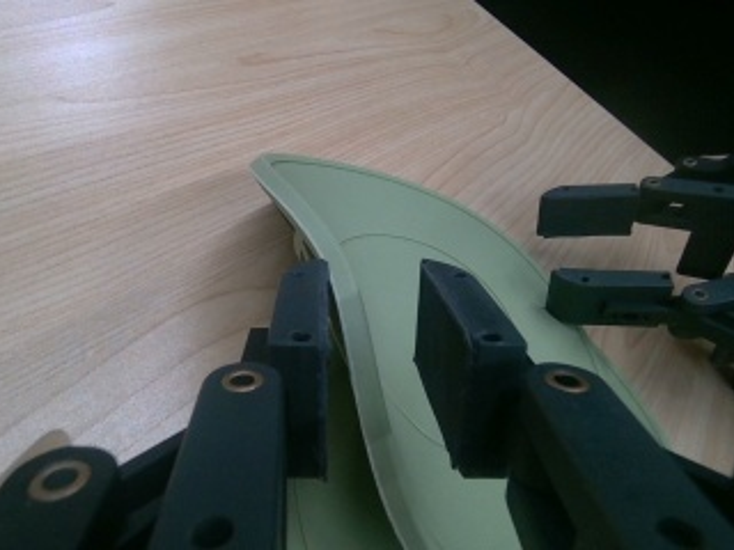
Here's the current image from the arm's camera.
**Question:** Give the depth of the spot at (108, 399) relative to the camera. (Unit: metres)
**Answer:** Close to 0.127 metres.

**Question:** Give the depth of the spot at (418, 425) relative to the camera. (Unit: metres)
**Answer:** Close to 0.149 metres.

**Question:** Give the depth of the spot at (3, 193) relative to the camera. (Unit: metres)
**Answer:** Close to 0.144 metres.

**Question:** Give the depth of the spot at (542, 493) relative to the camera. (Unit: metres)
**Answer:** Close to 0.071 metres.

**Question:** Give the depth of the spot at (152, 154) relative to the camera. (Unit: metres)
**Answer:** Close to 0.179 metres.

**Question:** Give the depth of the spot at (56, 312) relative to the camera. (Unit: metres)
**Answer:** Close to 0.132 metres.

